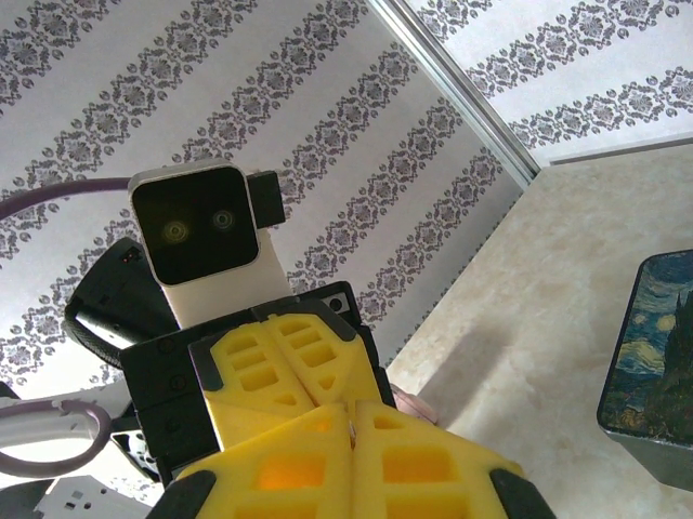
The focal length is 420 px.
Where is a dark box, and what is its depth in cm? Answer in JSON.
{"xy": [645, 404], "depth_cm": 30.4}
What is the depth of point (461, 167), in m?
0.85
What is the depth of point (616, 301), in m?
0.49
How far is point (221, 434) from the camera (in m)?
0.11
